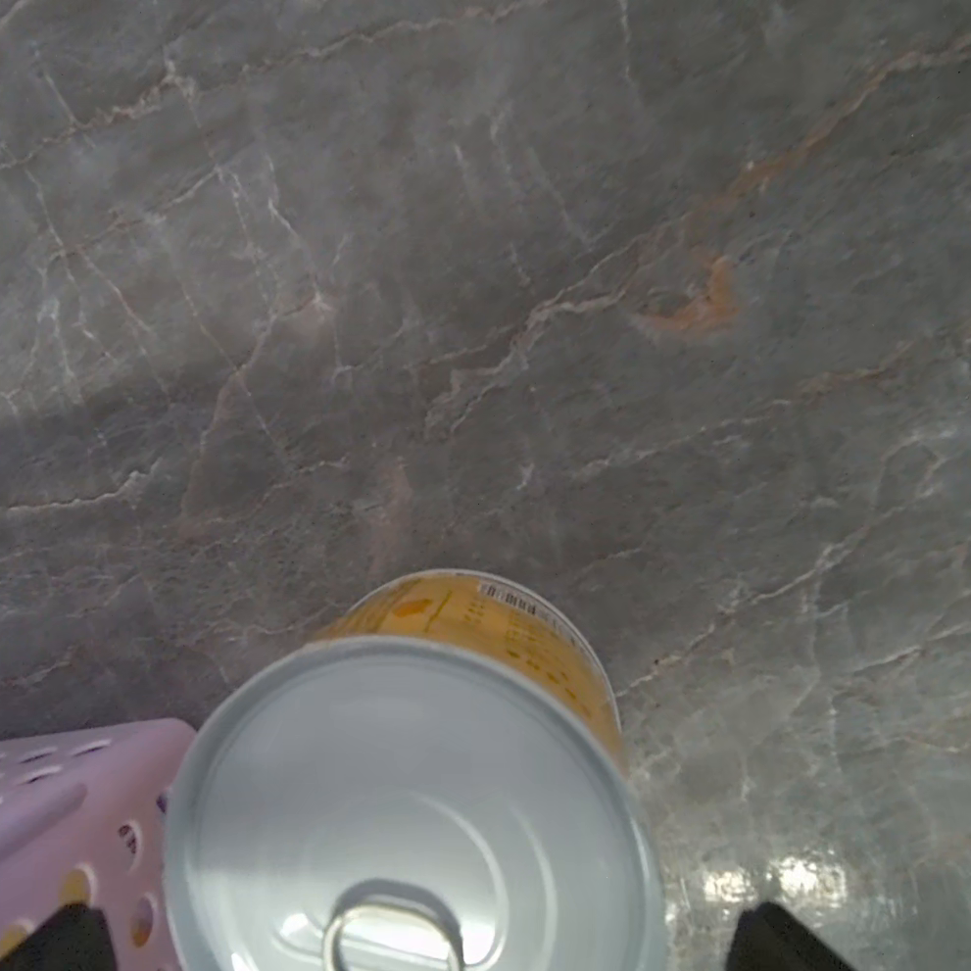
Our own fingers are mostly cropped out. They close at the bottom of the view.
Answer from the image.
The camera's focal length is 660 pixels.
How far does the white-topped can near column 418, row 892 sit from the gripper fingertips? Answer in meters.
About 0.007 m.
